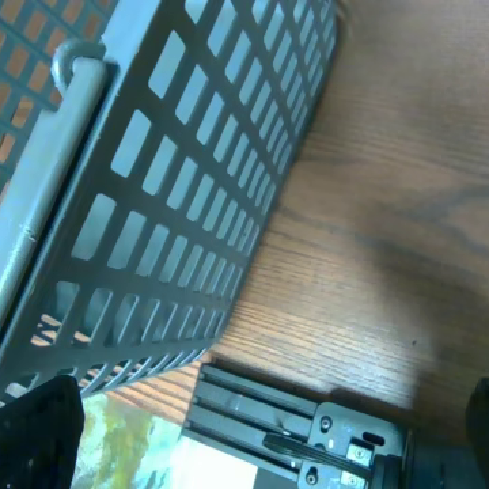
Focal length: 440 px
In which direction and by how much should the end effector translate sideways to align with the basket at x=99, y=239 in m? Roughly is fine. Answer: 0.06 metres left
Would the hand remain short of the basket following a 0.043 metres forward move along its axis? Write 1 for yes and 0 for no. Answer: 1
